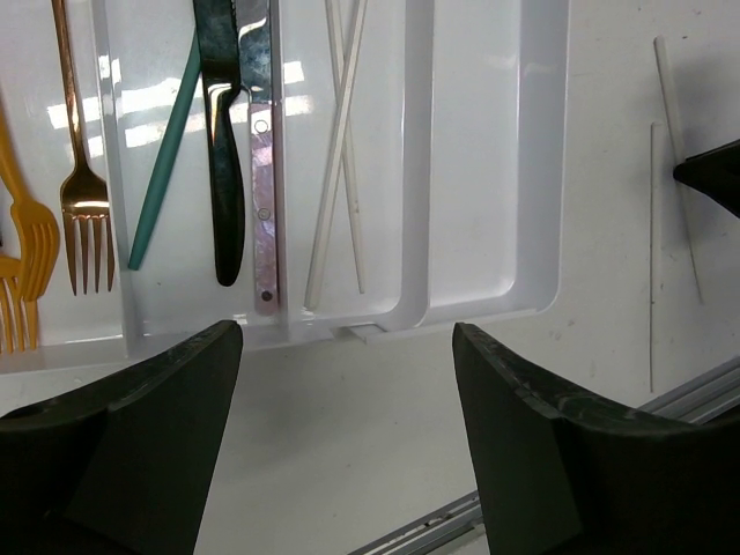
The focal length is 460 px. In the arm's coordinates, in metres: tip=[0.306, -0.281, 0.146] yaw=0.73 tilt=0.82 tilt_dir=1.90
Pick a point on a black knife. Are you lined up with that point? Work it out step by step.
Black knife: at (224, 190)
Going straight down, the gripper lands at: (273, 283)
Gap right in the image ≈ -0.025 m
Gap up in the image ≈ 0.052 m
Image right, in the arm's axes = (cos(yaw), sin(yaw)) = (cos(0.73), sin(0.73)) = (0.745, 0.667)
Image up, in the arm's axes = (-sin(yaw), cos(yaw)) = (-0.667, 0.745)
Move = gap right × image right + gap up × image up = -0.025 × (0.745, 0.667) + 0.052 × (-0.667, 0.745) = (-0.053, 0.022) m
Goal = tip + move = (0.306, -0.281) + (-0.053, 0.022) = (0.253, -0.259) m
Distance to move = √((-0.053)² + 0.022²) = 0.057 m
Lined up (within 0.02 m)? 0.057 ≥ 0.02, so no
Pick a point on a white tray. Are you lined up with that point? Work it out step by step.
White tray: at (458, 109)
Going straight down, the gripper lands at: (273, 283)
Gap right in the image ≈ 0.121 m
Gap up in the image ≈ 0.105 m
Image right, in the arm's axes = (cos(yaw), sin(yaw)) = (cos(0.73), sin(0.73)) = (0.745, 0.667)
Image up, in the arm's axes = (-sin(yaw), cos(yaw)) = (-0.667, 0.745)
Move = gap right × image right + gap up × image up = 0.121 × (0.745, 0.667) + 0.105 × (-0.667, 0.745) = (0.020, 0.159) m
Goal = tip + move = (0.306, -0.281) + (0.020, 0.159) = (0.326, -0.122) m
Distance to move = √(0.020² + 0.159²) = 0.160 m
Lined up (within 0.02 m)? 0.160 ≥ 0.02, so no
